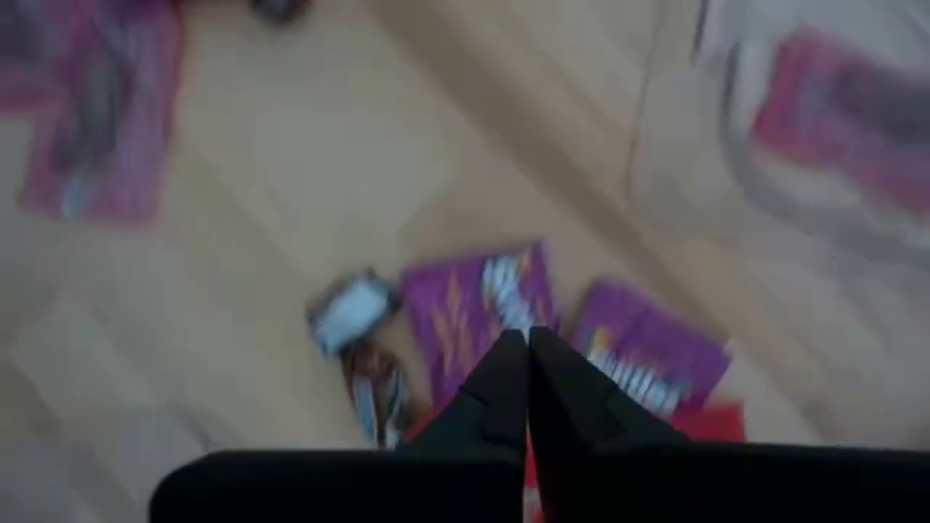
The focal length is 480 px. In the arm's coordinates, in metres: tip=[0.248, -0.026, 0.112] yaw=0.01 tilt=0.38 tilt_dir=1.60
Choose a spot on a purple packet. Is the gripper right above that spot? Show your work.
Purple packet: pixel (472, 297)
Going straight down, the gripper lands at: (493, 308)
Error right in the picture ≈ -0.009 m
Error up in the picture ≈ 0.005 m
Picture right, in the arm's axes = (cos(yaw), sin(yaw)) = (cos(0.01), sin(0.01)) = (1.000, 0.010)
Picture up, in the arm's axes = (-sin(yaw), cos(yaw)) = (-0.010, 1.000)
Move = error right × picture right + error up × picture up = -0.009 × (1.000, 0.010) + 0.005 × (-0.010, 1.000) = (-0.009, 0.005) m
Goal = tip + move = (0.248, -0.026) + (-0.009, 0.005) = (0.239, -0.021) m
Length of the move = √((-0.009)² + 0.005²) = 0.010 m
Lined up (within 0.02 m)? 0.010 < 0.02, so yes
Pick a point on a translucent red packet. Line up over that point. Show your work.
Translucent red packet: pixel (844, 114)
Going straight down, the gripper lands at: (493, 308)
Error right in the picture ≈ 0.179 m
Error up in the picture ≈ 0.098 m
Picture right, in the arm's axes = (cos(yaw), sin(yaw)) = (cos(0.01), sin(0.01)) = (1.000, 0.010)
Picture up, in the arm's axes = (-sin(yaw), cos(yaw)) = (-0.010, 1.000)
Move = error right × picture right + error up × picture up = 0.179 × (1.000, 0.010) + 0.098 × (-0.010, 1.000) = (0.178, 0.100) m
Goal = tip + move = (0.248, -0.026) + (0.178, 0.100) = (0.426, 0.074) m
Length of the move = √(0.178² + 0.100²) = 0.204 m
Lined up before the move (within 0.02 m)? 0.204 ≥ 0.02, so no
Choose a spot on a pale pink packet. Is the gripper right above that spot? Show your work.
Pale pink packet: pixel (102, 130)
Going straight down, the gripper lands at: (493, 308)
Error right in the picture ≈ -0.192 m
Error up in the picture ≈ 0.085 m
Picture right, in the arm's axes = (cos(yaw), sin(yaw)) = (cos(0.01), sin(0.01)) = (1.000, 0.010)
Picture up, in the arm's axes = (-sin(yaw), cos(yaw)) = (-0.010, 1.000)
Move = error right × picture right + error up × picture up = -0.192 × (1.000, 0.010) + 0.085 × (-0.010, 1.000) = (-0.193, 0.083) m
Goal = tip + move = (0.248, -0.026) + (-0.193, 0.083) = (0.055, 0.057) m
Length of the move = √((-0.193)² + 0.083²) = 0.210 m
Lined up (within 0.02 m)? 0.210 ≥ 0.02, so no
